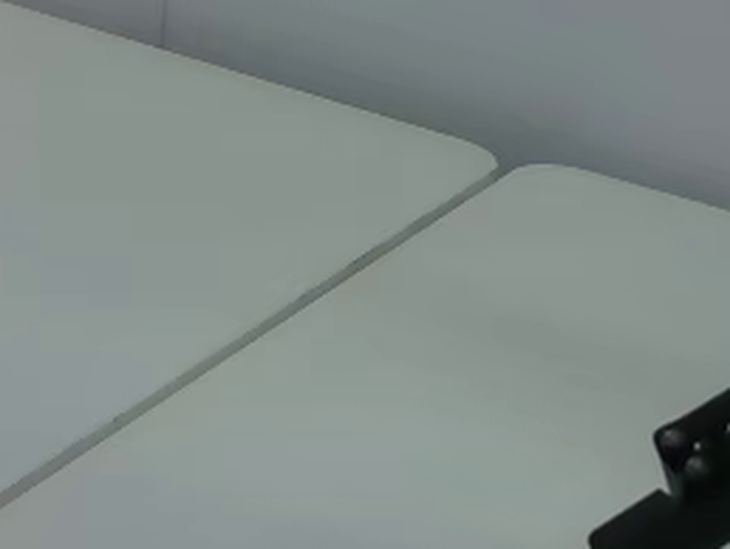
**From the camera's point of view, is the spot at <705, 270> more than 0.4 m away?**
yes

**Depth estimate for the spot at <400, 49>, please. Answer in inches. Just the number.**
35.8

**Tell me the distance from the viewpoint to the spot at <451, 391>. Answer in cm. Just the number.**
62.8

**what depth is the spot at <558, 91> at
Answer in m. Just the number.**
0.884

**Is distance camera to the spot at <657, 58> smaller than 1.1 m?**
yes

